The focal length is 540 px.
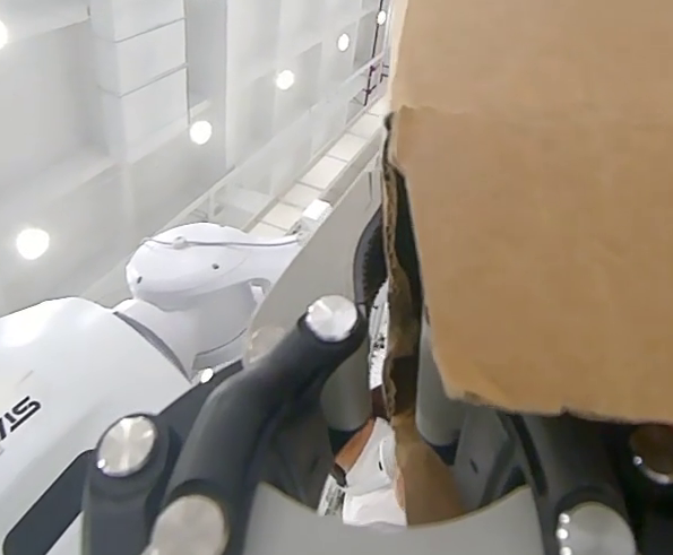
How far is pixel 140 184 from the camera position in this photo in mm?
4711

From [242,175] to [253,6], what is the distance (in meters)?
1.653

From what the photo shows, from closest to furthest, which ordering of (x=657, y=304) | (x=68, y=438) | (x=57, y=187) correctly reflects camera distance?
(x=657, y=304), (x=68, y=438), (x=57, y=187)

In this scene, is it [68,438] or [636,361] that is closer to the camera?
[636,361]

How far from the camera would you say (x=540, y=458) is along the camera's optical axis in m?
0.067

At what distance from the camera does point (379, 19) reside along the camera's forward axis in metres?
6.533

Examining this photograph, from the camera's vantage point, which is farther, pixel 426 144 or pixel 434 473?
pixel 434 473

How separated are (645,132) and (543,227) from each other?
0.060 feet

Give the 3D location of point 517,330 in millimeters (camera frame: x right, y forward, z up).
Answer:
(20, 61, -6)

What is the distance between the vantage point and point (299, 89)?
583.0cm

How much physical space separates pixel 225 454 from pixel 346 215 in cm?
5.1

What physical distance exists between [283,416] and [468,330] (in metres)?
0.029

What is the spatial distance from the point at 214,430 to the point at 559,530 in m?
0.042

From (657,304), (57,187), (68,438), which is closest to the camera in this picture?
(657,304)

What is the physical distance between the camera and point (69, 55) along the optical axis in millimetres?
3978

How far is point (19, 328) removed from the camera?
16.86 inches

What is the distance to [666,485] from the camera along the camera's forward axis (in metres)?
0.065

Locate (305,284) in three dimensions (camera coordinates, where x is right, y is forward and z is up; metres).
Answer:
(-0.005, 0.097, -0.001)

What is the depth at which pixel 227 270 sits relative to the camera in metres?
0.531

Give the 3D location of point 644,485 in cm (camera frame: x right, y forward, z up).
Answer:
(3.8, 6.6, -2.6)

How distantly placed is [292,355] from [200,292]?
463 mm

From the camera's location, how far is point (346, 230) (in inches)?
4.13

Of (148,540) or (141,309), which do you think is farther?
(141,309)
